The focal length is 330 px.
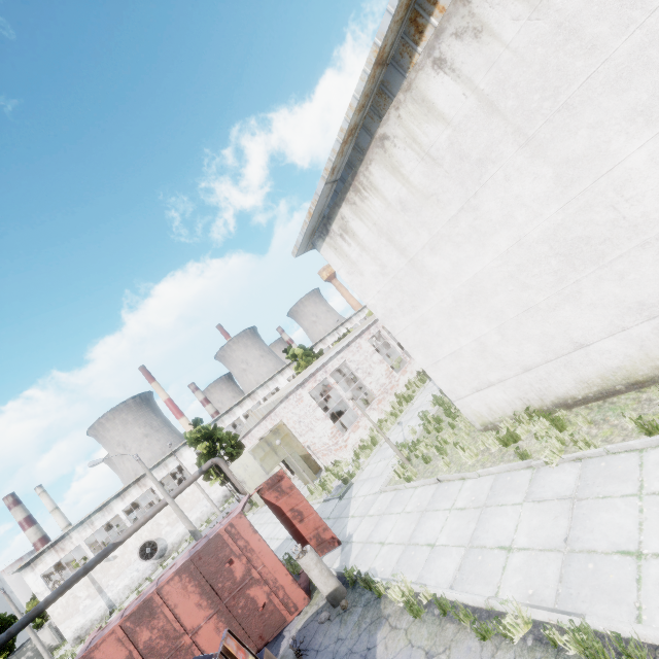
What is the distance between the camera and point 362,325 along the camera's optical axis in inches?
1070

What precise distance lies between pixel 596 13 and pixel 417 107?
295 cm

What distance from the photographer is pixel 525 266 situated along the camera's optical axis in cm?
709

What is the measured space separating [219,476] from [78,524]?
2087 centimetres

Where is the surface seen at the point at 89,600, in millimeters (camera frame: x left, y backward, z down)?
(25083, -34375, 28306)

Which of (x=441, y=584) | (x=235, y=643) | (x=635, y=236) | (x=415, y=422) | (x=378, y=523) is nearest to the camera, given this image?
(x=235, y=643)

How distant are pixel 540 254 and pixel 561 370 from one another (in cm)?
281

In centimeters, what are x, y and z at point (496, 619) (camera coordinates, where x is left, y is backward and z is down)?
(-238, -468, 412)

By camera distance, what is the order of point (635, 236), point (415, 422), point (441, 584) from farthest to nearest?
1. point (415, 422)
2. point (441, 584)
3. point (635, 236)

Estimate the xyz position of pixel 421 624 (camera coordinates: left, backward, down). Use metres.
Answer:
(-1.66, -5.92, 5.30)

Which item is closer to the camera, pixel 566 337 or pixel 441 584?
pixel 441 584

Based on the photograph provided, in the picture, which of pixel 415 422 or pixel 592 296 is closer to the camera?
pixel 592 296

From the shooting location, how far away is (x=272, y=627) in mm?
8961

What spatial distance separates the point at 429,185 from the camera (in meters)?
7.55

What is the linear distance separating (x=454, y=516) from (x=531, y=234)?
21.4 feet

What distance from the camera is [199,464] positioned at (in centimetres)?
3030

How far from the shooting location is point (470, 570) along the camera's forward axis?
6129mm

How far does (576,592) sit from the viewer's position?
4.54 metres

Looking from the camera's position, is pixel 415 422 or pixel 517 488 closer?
pixel 517 488

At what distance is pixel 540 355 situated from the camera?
7.79m

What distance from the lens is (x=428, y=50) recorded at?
20.9 ft

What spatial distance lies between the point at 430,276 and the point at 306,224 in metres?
3.87

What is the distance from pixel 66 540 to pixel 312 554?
141 ft
